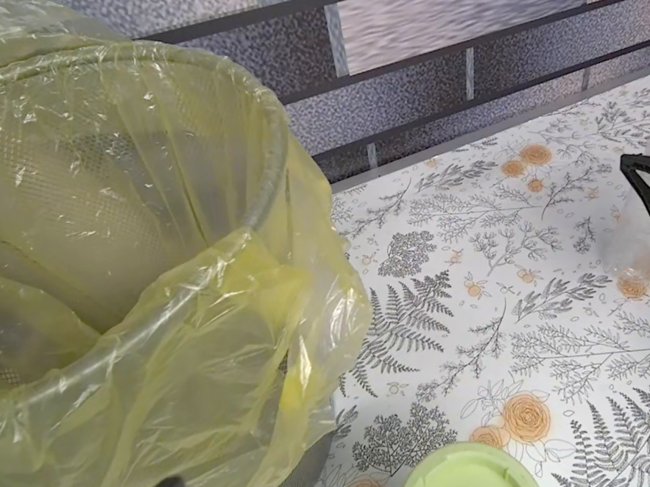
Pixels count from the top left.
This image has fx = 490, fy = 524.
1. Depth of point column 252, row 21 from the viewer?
513 mm
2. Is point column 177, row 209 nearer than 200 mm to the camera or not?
no
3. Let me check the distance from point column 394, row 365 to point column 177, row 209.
224 mm
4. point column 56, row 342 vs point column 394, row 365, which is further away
point column 394, row 365
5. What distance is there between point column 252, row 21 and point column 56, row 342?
319 mm
